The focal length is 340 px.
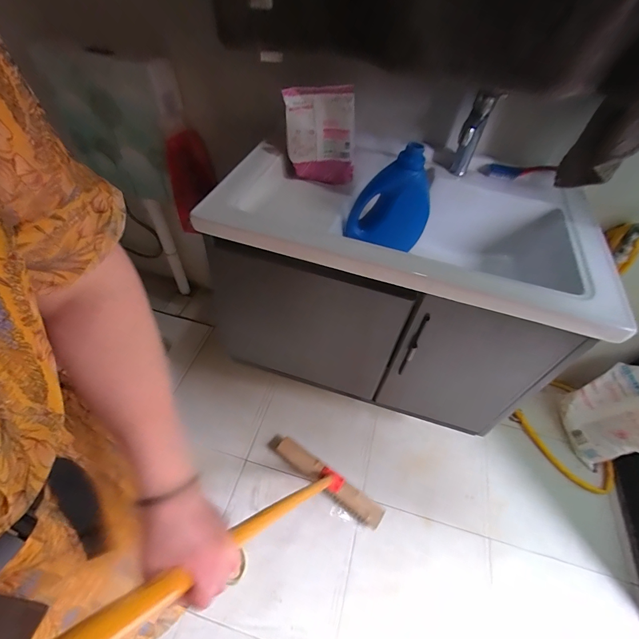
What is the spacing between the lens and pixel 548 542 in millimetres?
1048

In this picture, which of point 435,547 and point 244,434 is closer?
point 435,547

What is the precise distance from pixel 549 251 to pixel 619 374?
69.1 cm

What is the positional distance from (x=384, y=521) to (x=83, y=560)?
0.871 m

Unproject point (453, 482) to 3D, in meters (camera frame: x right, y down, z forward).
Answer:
(0.439, 0.535, 1.118)

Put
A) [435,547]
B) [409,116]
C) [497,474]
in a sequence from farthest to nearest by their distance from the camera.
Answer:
[497,474] → [435,547] → [409,116]

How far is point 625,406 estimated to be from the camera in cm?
112.3

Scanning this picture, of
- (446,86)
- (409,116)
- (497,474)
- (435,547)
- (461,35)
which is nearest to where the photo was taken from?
(461,35)

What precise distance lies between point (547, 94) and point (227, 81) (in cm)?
69.0

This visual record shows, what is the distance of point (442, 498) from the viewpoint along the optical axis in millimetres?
1088

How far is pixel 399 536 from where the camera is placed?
40.19 inches

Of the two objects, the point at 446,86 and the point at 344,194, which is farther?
the point at 344,194

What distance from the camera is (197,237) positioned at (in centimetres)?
124.0

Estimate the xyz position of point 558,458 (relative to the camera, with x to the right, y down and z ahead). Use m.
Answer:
(0.845, 0.493, 1.208)

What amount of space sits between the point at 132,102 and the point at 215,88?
0.251 metres

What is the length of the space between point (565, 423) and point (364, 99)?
1280mm

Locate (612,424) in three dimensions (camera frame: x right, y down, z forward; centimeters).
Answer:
(97.3, 35.0, 113.3)

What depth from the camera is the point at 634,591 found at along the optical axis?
0.977 m

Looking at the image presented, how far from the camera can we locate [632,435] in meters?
1.085

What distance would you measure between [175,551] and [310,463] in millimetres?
845

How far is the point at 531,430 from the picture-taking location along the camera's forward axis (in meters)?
1.263

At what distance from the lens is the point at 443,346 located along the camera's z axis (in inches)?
29.75
